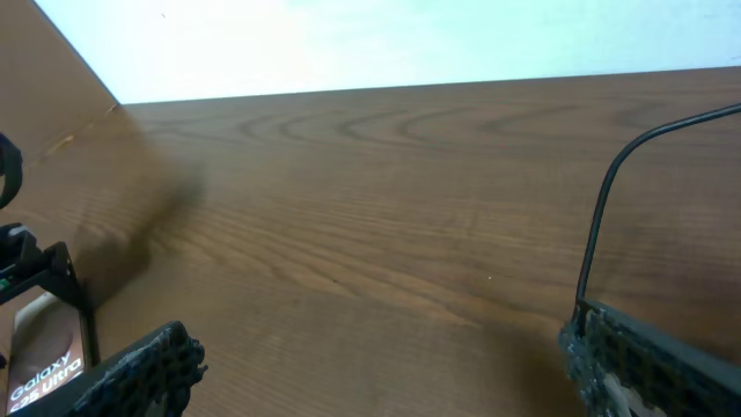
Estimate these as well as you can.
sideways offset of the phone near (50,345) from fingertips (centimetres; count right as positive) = -30.7
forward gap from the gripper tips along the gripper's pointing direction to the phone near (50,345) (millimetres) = 197
